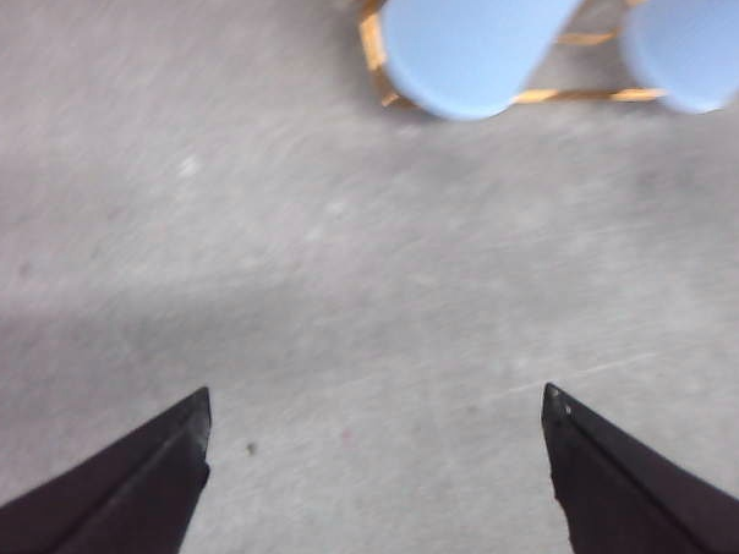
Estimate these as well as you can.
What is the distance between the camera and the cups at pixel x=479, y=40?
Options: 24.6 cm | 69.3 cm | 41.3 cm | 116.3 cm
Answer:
24.6 cm
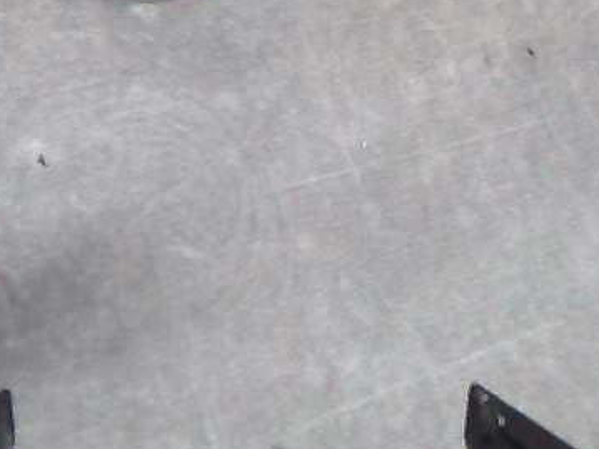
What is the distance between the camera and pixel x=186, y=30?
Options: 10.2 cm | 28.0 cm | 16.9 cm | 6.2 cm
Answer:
28.0 cm
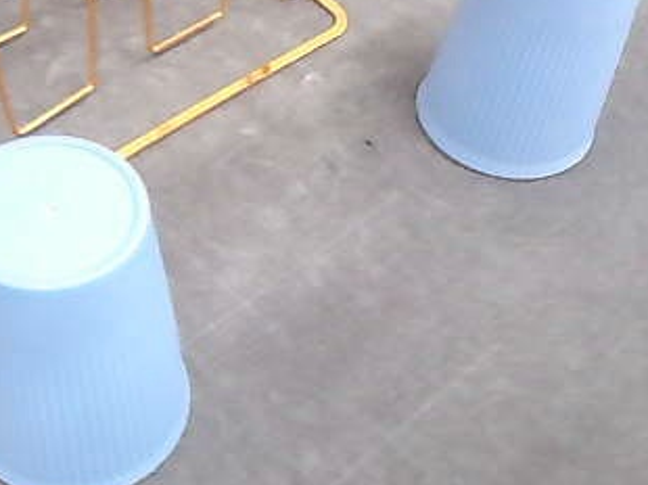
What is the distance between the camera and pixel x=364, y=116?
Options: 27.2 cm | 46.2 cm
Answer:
46.2 cm
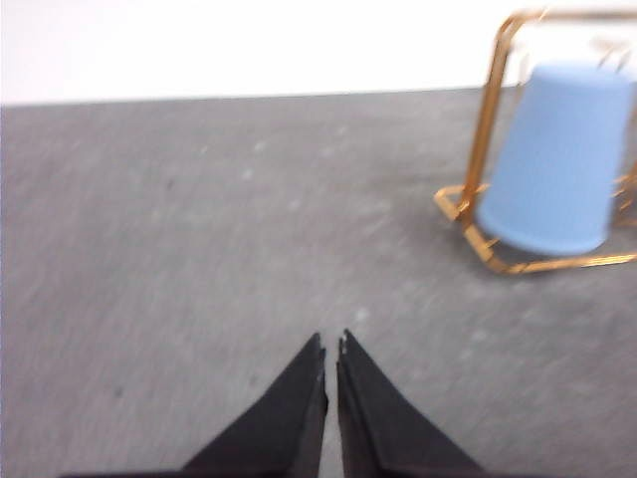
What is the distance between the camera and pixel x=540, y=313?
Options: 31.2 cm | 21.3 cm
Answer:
31.2 cm
